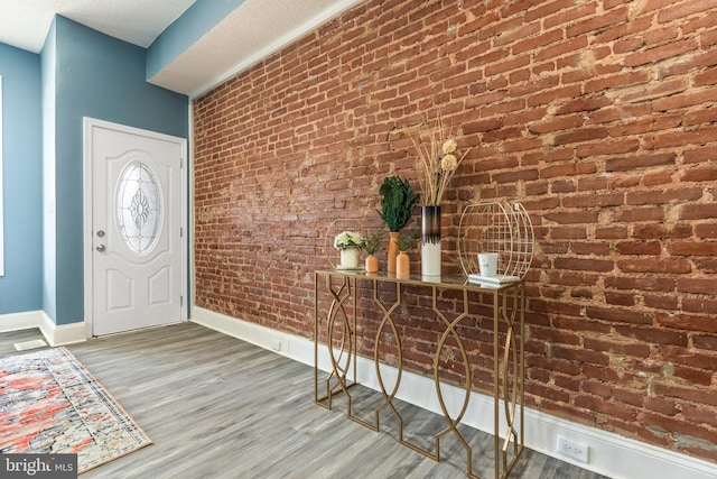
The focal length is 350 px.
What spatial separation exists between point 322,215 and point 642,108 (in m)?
2.06

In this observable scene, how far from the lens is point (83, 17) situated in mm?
3441

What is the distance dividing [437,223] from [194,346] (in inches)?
108

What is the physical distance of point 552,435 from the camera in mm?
1724

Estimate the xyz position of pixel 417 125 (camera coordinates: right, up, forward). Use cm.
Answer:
(38, 73, 226)

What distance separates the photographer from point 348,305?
2686 millimetres

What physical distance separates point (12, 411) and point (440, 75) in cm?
328

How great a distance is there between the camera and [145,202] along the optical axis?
4.08 meters

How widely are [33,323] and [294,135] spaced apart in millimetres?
3762

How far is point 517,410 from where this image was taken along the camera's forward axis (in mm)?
1853

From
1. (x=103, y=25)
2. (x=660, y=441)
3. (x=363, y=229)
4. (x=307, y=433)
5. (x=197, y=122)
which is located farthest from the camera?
(x=197, y=122)

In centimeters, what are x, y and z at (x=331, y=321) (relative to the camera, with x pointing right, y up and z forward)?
(-17, -51, 220)

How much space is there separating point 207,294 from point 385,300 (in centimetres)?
262

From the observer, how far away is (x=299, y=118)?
3043 millimetres

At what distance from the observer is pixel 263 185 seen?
11.2 feet

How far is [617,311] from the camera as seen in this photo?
5.16 feet

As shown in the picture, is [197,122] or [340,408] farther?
[197,122]

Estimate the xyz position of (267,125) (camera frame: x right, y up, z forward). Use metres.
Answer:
(-0.88, 1.10, 3.37)

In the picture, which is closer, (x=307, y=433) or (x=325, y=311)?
(x=307, y=433)

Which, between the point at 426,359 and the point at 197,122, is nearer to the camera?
the point at 426,359

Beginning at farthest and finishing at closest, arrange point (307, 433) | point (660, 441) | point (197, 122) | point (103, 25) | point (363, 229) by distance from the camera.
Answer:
point (197, 122), point (103, 25), point (363, 229), point (307, 433), point (660, 441)

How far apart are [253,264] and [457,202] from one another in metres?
2.24

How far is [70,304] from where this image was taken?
351 centimetres
